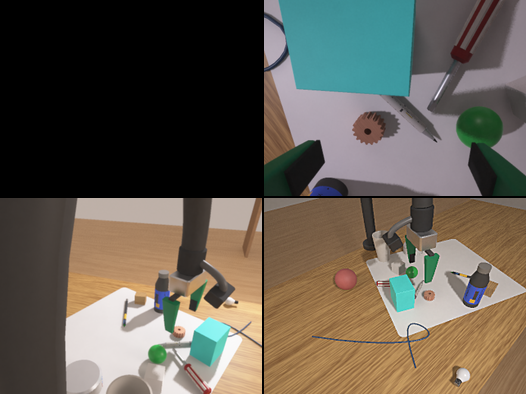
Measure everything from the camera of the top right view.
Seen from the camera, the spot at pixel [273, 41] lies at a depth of 0.179 meters.
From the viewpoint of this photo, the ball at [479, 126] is 0.139 meters away.
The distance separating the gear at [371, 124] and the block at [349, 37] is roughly 0.101 meters.
